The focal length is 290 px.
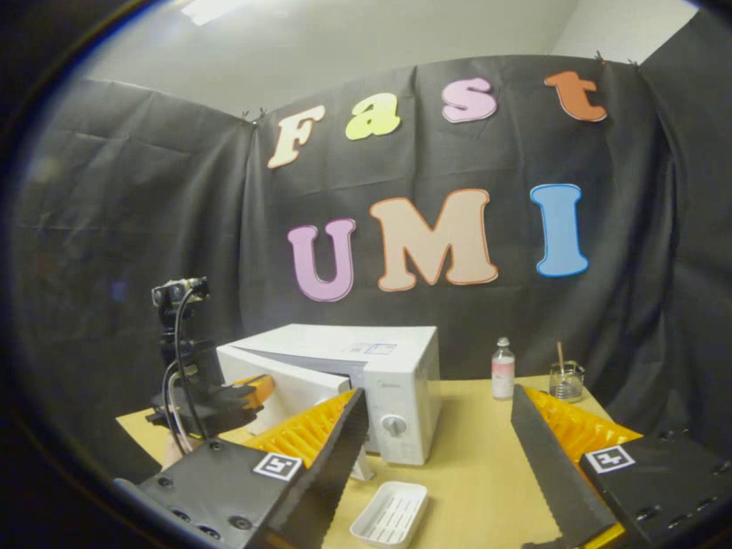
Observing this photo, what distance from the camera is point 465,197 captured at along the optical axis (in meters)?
0.763

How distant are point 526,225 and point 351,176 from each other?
1.971 feet

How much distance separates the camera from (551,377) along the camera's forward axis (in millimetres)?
574

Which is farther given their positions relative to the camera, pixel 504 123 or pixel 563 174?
pixel 504 123

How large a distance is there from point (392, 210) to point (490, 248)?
12.89 inches

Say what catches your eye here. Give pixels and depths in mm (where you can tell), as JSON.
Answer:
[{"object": "small bottle", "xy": [502, 368], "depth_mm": 618}, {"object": "stick", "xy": [560, 354], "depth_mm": 588}, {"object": "white ribbed food tray", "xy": [389, 514]}, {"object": "table", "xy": [478, 479], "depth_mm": 330}, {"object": "microwave", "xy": [389, 373], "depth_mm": 393}]

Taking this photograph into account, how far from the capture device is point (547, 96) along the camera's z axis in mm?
627

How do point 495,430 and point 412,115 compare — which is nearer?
point 495,430

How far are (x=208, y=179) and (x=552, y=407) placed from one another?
1369 millimetres

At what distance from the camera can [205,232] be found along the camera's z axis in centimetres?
107.0

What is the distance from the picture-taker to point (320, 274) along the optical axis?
0.988m

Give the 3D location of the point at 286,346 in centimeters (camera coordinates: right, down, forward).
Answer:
(-16.9, 16.3, 55.1)

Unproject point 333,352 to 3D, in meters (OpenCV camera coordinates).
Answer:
(-0.064, 0.159, 0.497)

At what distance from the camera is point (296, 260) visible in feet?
3.416

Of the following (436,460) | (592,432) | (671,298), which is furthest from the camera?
(671,298)

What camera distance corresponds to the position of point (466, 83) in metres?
0.755

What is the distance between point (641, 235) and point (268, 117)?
167.9 centimetres

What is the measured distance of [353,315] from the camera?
93.5 cm
